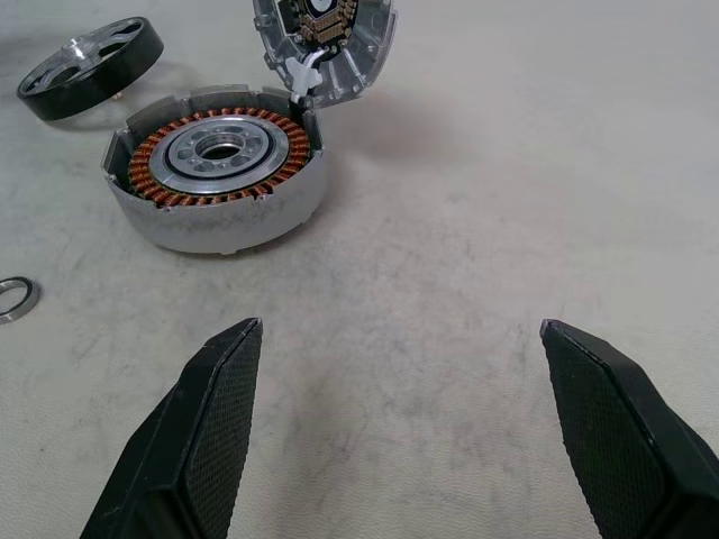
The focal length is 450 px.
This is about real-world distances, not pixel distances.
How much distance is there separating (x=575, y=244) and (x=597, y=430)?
0.389ft

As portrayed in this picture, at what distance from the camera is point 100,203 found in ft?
0.645

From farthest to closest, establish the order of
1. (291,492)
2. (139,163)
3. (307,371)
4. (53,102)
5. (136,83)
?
(136,83), (53,102), (139,163), (307,371), (291,492)

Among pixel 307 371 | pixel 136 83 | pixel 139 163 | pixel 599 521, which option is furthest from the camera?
pixel 136 83

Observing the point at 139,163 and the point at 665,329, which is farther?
the point at 139,163

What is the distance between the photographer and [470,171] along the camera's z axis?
21.4cm

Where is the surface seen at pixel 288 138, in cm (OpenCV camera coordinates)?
(-3.0, -5.5, 19.4)

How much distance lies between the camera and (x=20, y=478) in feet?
0.393

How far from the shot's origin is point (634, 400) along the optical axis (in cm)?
7.2

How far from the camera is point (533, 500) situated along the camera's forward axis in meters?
0.117

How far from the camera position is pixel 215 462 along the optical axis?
7.2 centimetres

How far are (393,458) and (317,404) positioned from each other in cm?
2.8

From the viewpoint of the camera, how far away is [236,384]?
85 millimetres

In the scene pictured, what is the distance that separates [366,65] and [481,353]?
13.0cm

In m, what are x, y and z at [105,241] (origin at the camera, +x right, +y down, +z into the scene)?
(-0.103, -0.009, 0.180)

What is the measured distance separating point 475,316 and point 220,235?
9.8cm

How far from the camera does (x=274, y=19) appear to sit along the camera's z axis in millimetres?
190

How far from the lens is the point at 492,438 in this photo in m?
0.129

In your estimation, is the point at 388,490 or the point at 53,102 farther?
the point at 53,102

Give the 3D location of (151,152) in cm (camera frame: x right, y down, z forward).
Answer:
(-8.7, -4.7, 18.8)

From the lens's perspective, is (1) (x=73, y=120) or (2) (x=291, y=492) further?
(1) (x=73, y=120)

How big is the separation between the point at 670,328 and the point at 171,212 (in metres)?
0.181

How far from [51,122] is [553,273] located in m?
0.268
